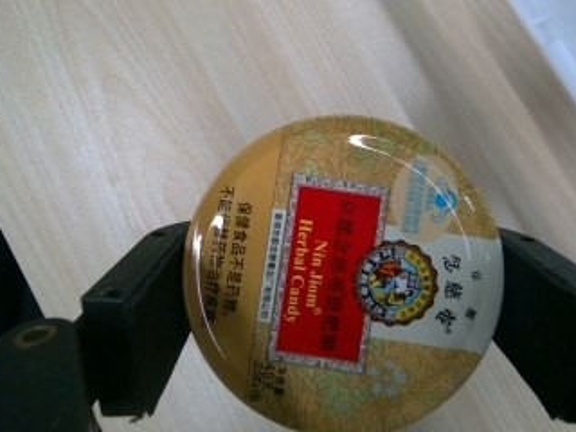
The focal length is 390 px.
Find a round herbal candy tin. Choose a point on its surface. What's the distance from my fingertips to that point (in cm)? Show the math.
Where the fingertips would meet: at (327, 238), depth ≈ 11.2 cm
Round herbal candy tin: at (342, 270), depth ≈ 7.2 cm
Forward = object depth − fingertip depth = 7.2 − 11.2 = -4.0 cm
Right of the fingertips ≈ 0.0 cm
Down from the fingertips ≈ 0.4 cm
Distance = √(forward² + right² + down²) = √((-4.0)² + 0.0² + 0.4²) = 4.0 cm
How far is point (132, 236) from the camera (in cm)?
15.9
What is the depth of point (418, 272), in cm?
7.2
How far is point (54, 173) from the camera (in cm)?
16.2
